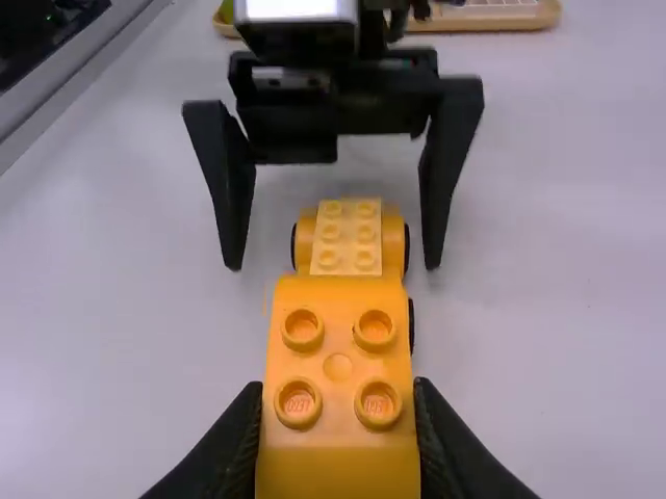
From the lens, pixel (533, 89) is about 34.3 centimeters away.
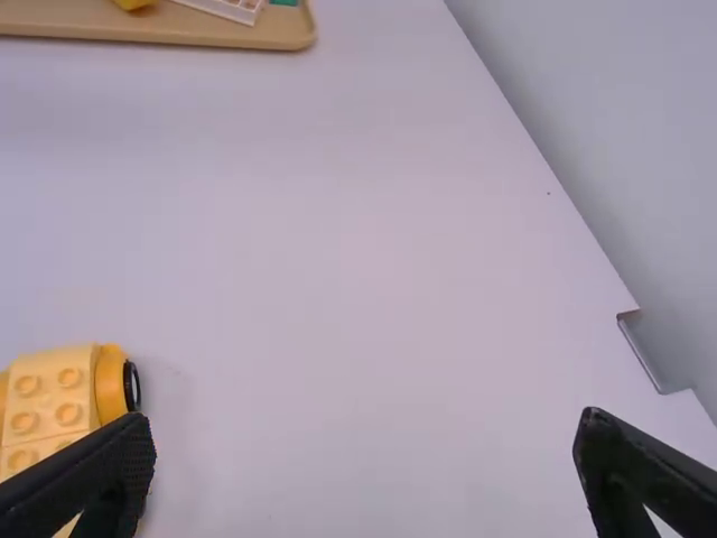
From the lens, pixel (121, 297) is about 25.9 centimeters away.
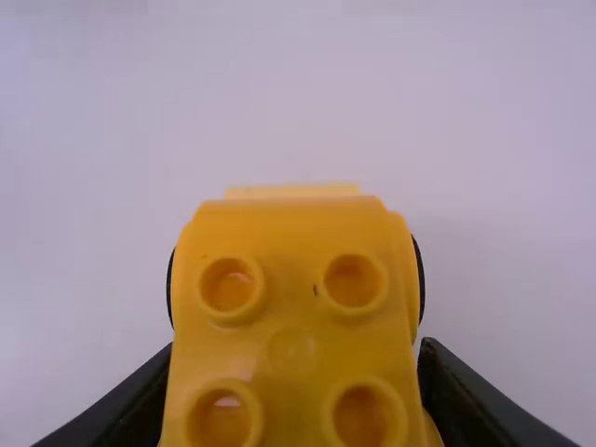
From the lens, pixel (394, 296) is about 6.7 centimeters away.
